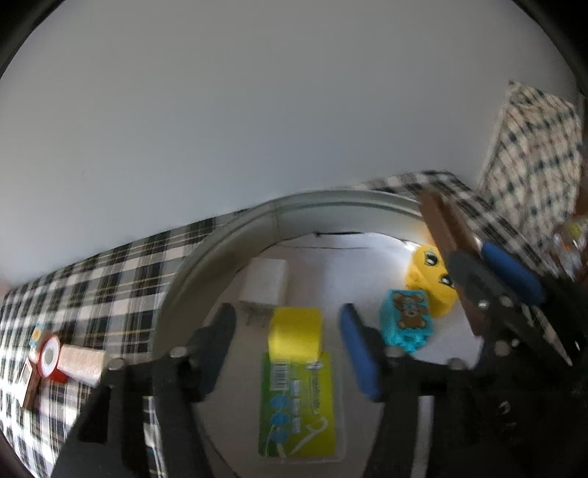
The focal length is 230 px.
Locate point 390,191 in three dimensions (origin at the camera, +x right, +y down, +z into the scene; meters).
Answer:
(0.165, -0.097, 0.324)

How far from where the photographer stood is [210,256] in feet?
0.568

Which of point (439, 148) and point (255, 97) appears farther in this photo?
point (439, 148)

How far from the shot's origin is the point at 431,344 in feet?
0.474

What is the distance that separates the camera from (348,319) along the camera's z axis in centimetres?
10.2

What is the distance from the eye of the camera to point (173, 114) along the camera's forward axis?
0.654 ft

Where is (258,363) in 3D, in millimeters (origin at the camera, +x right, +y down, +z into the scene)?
(-21, 84, 153)

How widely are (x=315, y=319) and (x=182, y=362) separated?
7.8 centimetres

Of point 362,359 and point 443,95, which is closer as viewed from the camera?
point 362,359

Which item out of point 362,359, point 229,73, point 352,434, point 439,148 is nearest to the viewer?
point 362,359

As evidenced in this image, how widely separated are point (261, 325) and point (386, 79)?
1.131 ft

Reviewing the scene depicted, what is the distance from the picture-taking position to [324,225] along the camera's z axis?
233 millimetres

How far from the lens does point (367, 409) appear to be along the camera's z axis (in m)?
0.119

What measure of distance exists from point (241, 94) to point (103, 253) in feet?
1.014

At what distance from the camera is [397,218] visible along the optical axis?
20.6 cm

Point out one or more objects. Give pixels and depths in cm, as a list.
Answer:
- yellow block (432, 279): 15.5 cm
- round metal tray (221, 235): 17.7 cm
- teal bear block (406, 318): 13.5 cm
- plaid cloth (110, 279): 23.1 cm
- yellow-green floss pack (298, 390): 11.3 cm
- white box (265, 281): 18.1 cm

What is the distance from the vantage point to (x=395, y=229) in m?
0.215

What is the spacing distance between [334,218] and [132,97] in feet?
0.896
